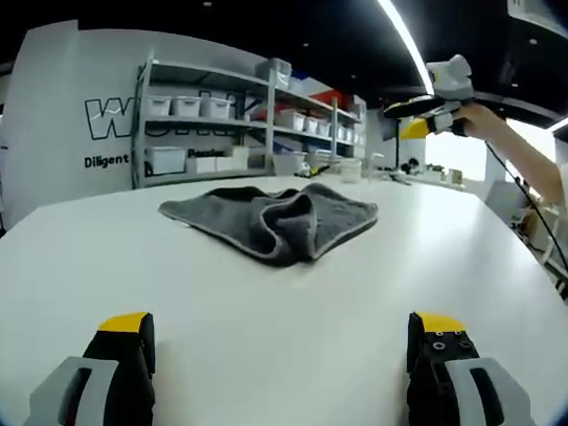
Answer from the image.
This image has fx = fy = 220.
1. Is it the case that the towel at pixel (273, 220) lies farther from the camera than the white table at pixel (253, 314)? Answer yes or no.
yes
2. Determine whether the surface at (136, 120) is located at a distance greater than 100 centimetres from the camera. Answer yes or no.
yes
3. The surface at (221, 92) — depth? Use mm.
about 2636 millimetres
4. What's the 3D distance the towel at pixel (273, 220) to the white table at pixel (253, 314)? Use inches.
about 5.3 inches
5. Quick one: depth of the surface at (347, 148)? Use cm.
about 482.9 centimetres
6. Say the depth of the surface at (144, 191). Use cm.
about 73.3 centimetres
